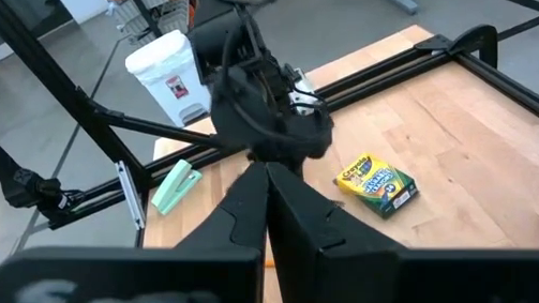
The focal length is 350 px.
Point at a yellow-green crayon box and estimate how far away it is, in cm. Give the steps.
Position in the image: (372, 179)
Opposite edges: (349, 165), (405, 203)
Apparent size = √((405 - 349)² + (203 - 165)²) = 68 px
Actual size ≈ 10.2 cm
Distance = focal length · actual size / apparent size = 350 · 10.2 / 68 = 52.5 cm
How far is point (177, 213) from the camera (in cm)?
71.8
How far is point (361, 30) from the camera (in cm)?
253.1
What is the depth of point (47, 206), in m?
0.826
